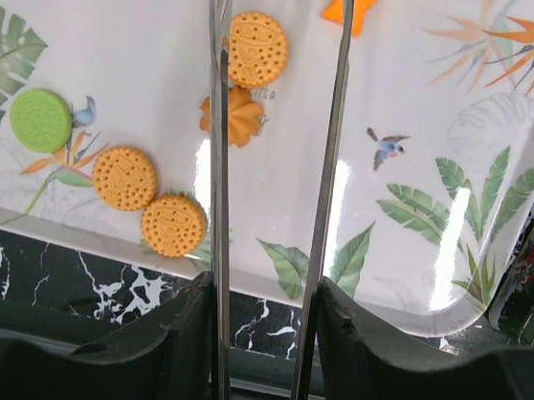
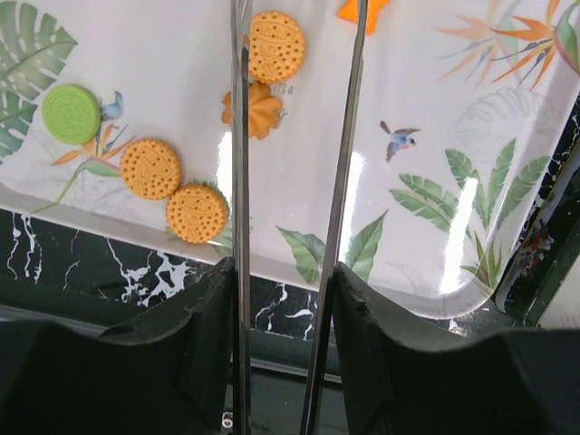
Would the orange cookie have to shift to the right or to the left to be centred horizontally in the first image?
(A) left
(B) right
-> B
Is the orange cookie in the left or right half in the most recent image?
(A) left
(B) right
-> A
